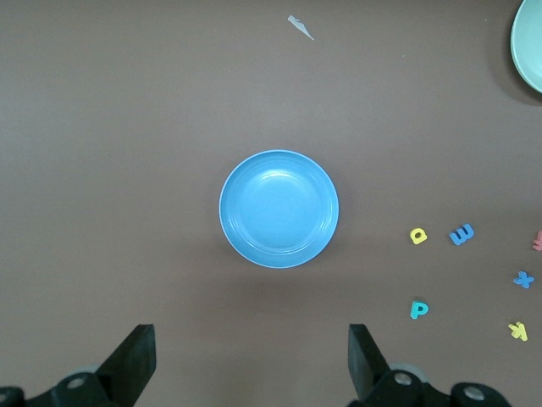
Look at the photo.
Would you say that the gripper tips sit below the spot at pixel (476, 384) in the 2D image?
no
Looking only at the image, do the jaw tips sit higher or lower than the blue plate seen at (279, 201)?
lower
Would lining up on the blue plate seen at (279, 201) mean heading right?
yes
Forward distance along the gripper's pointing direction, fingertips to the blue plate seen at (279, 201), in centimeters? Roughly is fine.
40 centimeters
